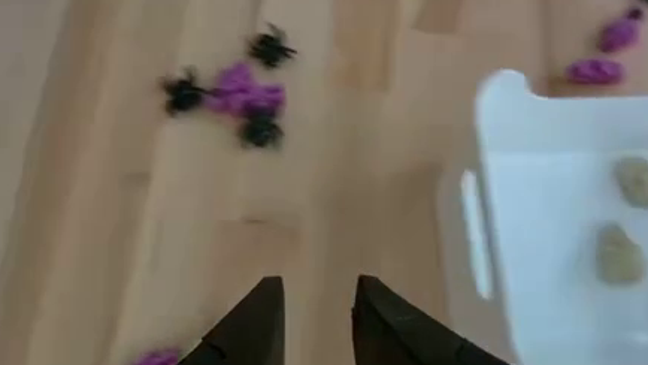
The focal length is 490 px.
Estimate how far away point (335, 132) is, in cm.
28.9
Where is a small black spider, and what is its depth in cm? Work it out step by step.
Pixel: (270, 51)
Opposite edges: (258, 34), (283, 62)
Size in pixels = sqrt((283 - 258)^2 + (62 - 34)^2) = 38 px
True size ≈ 2.4 cm
Distance from the camera = focal length * true size / size in pixels = 490 * 2.4 / 38 = 30.9 cm
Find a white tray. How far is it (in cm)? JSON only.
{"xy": [608, 340], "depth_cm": 25.4}
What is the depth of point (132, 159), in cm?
28.1
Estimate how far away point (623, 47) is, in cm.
30.7
